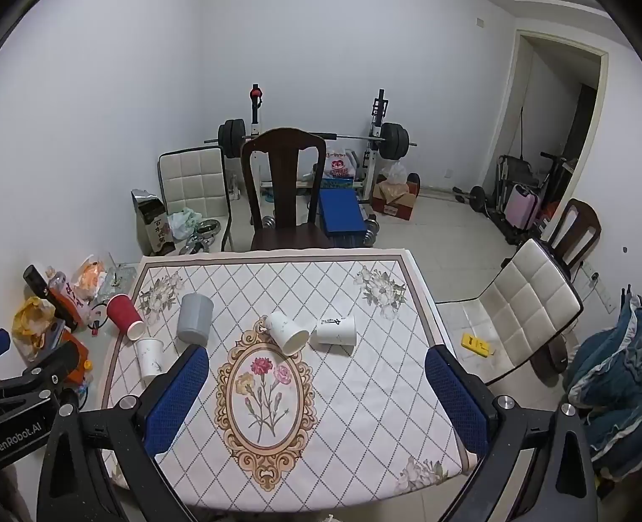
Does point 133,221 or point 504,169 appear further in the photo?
point 504,169

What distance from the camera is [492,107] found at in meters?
1.982

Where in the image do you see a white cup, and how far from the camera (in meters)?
(150, 357), 0.457 meters

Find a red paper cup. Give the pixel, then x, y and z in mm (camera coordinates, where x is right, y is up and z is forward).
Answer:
[124,315], at (-502, -135, 510)

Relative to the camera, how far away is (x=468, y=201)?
2706mm

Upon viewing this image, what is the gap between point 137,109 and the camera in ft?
2.852

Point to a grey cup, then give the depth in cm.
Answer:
[195,319], 52.8 cm

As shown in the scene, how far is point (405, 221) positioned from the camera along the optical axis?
7.456 feet

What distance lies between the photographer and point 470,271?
1862mm

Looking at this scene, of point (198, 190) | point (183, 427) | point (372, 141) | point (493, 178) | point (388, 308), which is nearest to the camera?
point (183, 427)

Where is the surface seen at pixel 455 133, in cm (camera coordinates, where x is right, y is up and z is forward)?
(142.1, 136.5, 222.0)

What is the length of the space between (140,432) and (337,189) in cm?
208.3

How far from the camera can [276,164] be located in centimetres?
121.7

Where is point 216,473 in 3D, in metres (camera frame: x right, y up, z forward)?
(-0.205, -0.415, 0.346)

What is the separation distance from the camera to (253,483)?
344 mm

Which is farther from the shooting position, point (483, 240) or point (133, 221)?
point (483, 240)

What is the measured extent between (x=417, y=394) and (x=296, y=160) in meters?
1.148

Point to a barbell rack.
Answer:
[329, 135]

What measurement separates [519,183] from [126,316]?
334.0 centimetres

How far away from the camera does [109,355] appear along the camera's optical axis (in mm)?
486

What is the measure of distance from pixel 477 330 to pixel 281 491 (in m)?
1.001
